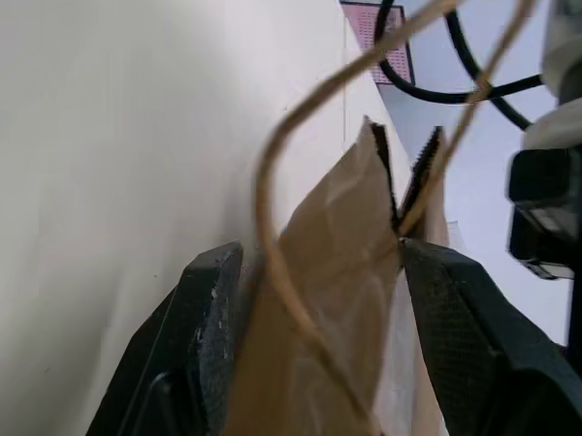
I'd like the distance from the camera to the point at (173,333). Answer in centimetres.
6.4 cm
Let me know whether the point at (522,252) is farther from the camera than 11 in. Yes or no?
no
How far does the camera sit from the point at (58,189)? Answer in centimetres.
10.2 cm
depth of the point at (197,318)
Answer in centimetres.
6.6 cm
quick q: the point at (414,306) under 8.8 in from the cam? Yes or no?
yes
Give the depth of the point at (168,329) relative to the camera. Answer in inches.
2.6 in
